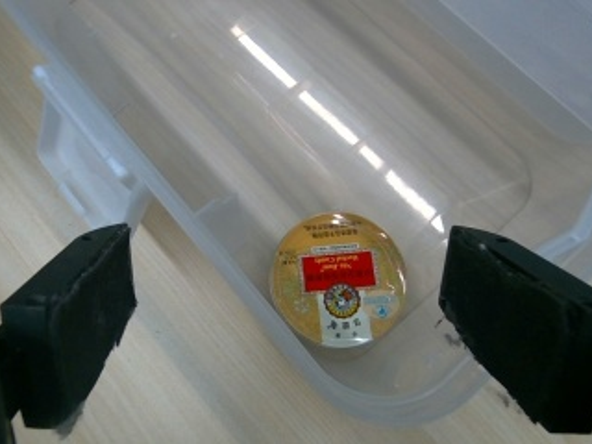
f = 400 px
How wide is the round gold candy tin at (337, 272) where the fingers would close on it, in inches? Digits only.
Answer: 2.6
